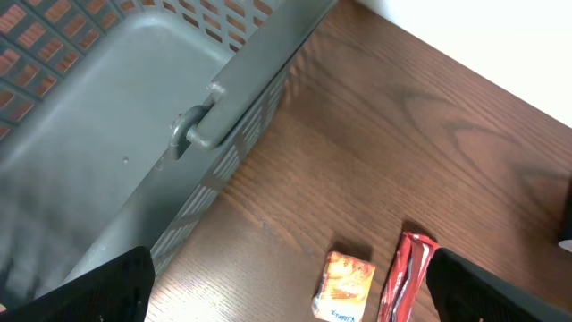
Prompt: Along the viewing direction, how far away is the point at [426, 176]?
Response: The point at [426, 176] sits about 15 in away.

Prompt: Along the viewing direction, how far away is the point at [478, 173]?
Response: The point at [478, 173] sits about 16 in away.

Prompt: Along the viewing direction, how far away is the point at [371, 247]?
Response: The point at [371, 247] sits about 14 in away.

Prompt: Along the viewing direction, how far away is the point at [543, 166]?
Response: The point at [543, 166] sits about 16 in away.

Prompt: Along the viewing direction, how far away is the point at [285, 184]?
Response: The point at [285, 184] sits about 15 in away.

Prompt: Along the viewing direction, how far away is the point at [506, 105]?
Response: The point at [506, 105] sits about 16 in away.

